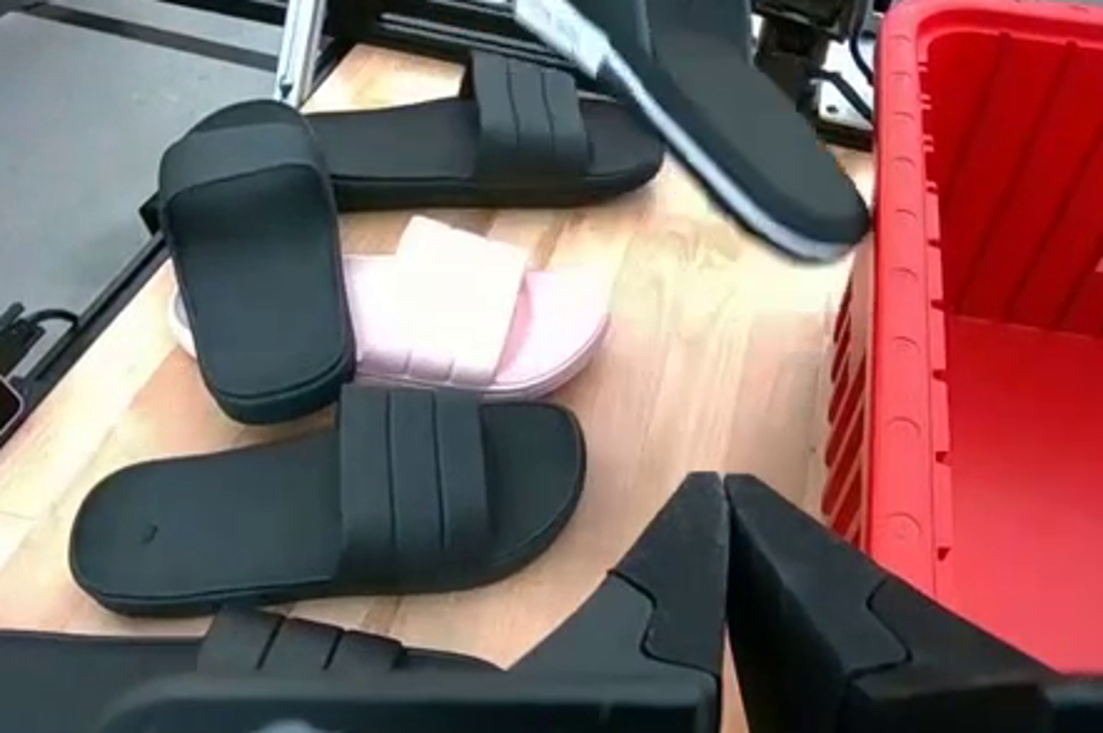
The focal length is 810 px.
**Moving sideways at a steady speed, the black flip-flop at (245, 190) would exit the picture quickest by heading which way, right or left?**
left

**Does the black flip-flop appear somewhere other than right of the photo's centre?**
yes

